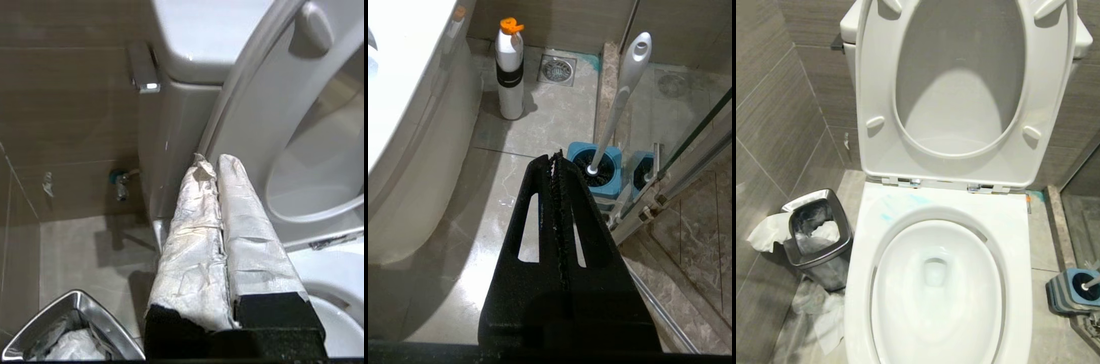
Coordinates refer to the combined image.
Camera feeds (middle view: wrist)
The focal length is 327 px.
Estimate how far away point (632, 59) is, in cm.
36.6
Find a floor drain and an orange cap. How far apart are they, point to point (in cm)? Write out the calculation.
Floor drain: pixel (556, 70), depth ~ 89.2 cm
Orange cap: pixel (509, 26), depth ~ 58.6 cm
Difference in the image plane ~ 12.5 cm
Depth difference = 89.2 - 58.6 = 30.6 cm
Distance = sqrt(difference in the image plane**2 + depth difference**2) = sqrt(12.5**2 + 30.6**2) = 33.1 cm
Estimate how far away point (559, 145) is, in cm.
80.2
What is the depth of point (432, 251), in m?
0.697
